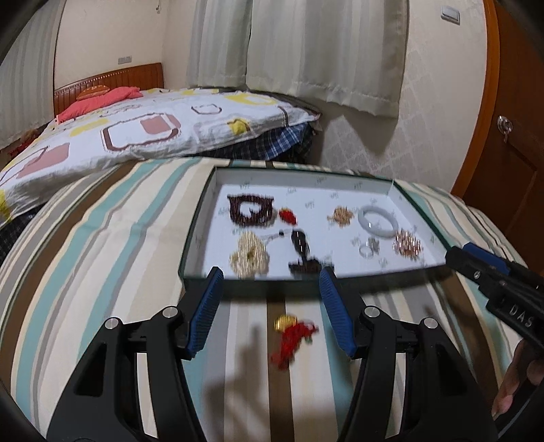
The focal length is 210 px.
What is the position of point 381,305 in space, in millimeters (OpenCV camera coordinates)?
(113, 89, 183)

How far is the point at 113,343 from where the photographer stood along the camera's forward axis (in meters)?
0.049

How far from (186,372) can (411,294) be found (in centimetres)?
24.1

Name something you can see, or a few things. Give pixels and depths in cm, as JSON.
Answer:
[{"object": "red charm", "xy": [292, 335], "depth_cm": 15.1}]

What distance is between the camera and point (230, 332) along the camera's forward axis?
153mm

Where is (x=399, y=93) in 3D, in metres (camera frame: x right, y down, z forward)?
(0.518, -0.513, 0.623)

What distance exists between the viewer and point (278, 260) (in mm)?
221

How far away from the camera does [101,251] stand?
0.629 feet

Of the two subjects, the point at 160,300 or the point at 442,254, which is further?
the point at 442,254

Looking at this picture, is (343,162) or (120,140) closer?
(120,140)

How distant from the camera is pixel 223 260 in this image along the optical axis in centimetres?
21.2

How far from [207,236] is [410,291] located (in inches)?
9.82

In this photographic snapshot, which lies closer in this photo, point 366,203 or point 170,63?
point 366,203

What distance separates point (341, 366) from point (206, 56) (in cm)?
162.5

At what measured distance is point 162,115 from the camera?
0.596 m

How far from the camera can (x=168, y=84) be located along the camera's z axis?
186.0 centimetres

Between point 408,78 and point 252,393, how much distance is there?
1003 mm

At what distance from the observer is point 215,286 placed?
10.2 centimetres
